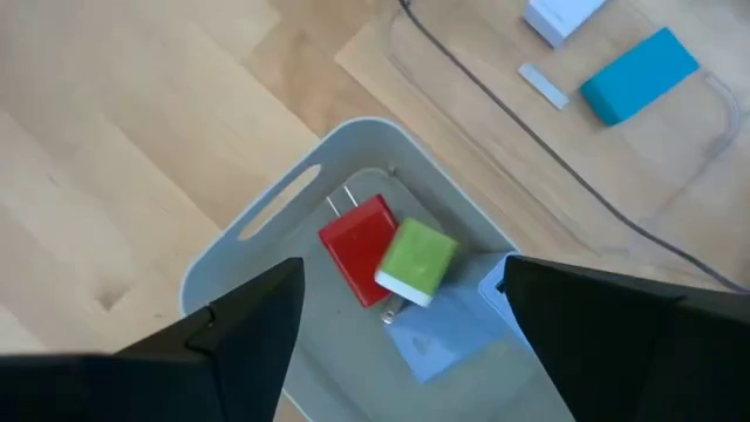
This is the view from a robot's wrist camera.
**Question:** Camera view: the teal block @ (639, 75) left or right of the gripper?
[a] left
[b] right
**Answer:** [b]

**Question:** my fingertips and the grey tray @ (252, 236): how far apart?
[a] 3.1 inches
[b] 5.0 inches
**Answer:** [b]

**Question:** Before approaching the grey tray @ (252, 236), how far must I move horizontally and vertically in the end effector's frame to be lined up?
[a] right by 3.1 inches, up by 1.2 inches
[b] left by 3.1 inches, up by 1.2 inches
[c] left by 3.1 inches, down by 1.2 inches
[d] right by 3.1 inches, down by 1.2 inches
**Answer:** [c]

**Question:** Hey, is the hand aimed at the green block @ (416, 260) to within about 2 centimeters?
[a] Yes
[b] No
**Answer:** [b]

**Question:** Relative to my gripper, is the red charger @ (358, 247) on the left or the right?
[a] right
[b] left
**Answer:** [b]

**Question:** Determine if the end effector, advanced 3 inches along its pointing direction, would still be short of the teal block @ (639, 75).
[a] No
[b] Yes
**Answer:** [b]

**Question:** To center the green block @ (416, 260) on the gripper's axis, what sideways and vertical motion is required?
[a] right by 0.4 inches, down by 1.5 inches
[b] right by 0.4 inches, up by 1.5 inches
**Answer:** [a]

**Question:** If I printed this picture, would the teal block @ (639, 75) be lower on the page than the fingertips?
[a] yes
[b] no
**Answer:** [b]

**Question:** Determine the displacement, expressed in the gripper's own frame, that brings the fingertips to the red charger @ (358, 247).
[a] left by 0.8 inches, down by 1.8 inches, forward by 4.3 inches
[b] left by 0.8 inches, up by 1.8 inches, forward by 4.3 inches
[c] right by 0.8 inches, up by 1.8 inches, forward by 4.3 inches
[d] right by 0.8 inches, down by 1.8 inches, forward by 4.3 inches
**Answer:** [a]

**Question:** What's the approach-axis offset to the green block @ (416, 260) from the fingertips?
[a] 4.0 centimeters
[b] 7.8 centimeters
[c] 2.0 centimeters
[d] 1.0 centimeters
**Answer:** [b]

